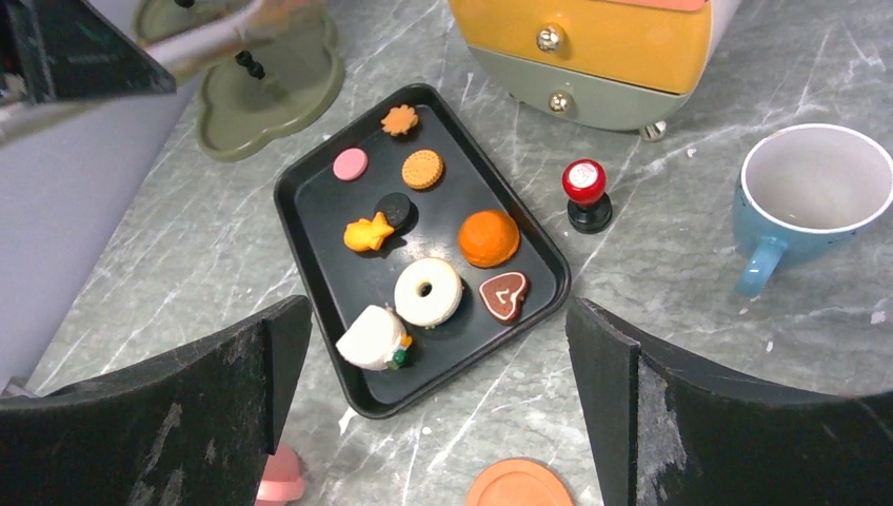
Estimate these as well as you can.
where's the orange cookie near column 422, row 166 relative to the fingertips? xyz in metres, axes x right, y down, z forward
(-0.031, -0.115, 0.371)
